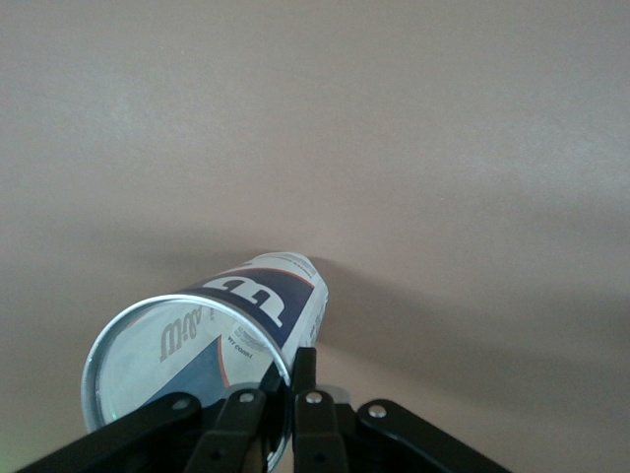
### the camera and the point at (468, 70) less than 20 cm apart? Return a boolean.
false

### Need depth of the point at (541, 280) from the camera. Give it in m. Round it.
0.32

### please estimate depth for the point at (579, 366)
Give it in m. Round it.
0.32

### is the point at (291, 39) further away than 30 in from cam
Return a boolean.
false

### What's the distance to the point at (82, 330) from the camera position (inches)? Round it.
15

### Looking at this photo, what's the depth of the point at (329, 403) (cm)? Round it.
12

